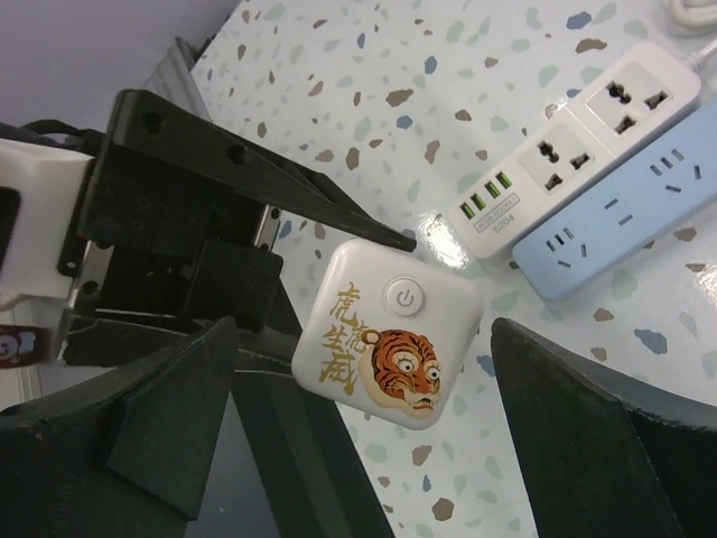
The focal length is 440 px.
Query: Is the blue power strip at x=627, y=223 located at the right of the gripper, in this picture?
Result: Yes
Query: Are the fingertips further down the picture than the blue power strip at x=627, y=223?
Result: Yes
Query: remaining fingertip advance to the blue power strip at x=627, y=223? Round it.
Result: 10 cm
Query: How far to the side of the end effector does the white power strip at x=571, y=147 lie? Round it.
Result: 13 cm to the right
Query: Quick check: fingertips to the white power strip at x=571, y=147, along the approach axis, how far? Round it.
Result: 15 cm
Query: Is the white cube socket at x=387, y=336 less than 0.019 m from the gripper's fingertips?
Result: Yes
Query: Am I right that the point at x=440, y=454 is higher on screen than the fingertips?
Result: No
